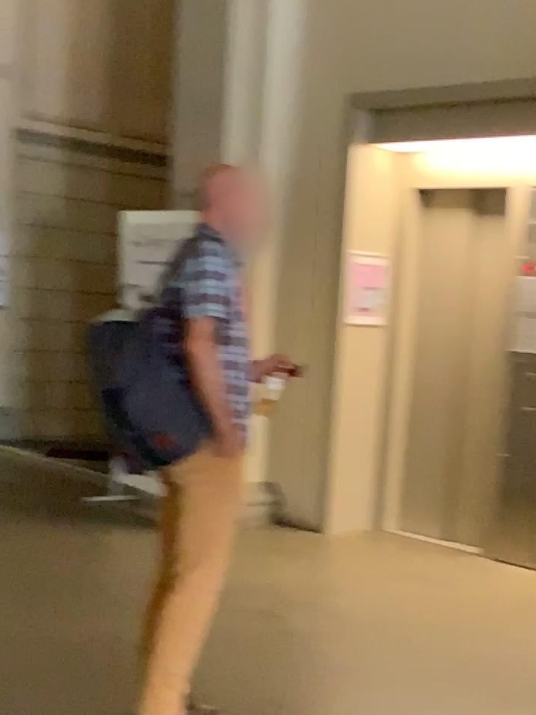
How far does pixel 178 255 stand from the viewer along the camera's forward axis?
3.77m

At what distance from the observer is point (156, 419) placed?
3.63 metres

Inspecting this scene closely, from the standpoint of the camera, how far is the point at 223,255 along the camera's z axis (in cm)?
381

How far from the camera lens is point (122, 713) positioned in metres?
4.09

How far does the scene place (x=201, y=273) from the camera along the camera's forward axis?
3735 millimetres

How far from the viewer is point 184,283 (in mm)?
3710
